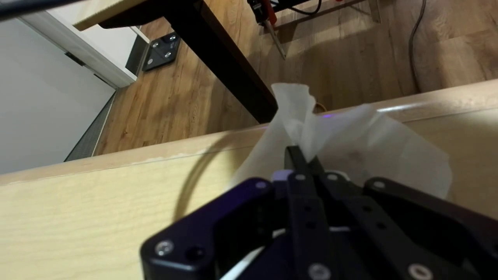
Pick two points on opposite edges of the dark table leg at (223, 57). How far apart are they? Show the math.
Actual span ≈ 8.7 cm
Opposite edges: (210, 69), (237, 46)
Span in the image = √((237 - 210)² + (69 - 46)²) = 35 px
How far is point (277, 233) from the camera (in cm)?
12.8
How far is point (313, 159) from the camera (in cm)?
15.2
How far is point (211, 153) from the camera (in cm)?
22.6
